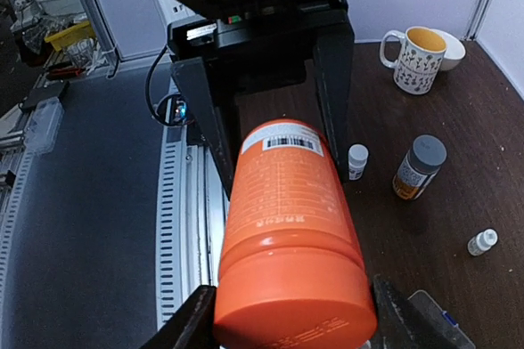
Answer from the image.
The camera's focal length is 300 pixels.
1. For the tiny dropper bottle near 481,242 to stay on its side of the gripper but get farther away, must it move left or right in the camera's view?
right
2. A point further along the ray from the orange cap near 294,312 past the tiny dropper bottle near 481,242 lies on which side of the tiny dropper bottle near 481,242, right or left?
right
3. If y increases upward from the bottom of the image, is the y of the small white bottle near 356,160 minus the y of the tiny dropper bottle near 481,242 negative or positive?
positive
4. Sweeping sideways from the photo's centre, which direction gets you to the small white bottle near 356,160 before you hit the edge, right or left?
right
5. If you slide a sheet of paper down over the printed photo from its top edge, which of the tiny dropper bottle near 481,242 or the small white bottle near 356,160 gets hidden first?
the small white bottle
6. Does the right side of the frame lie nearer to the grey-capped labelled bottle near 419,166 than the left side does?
yes
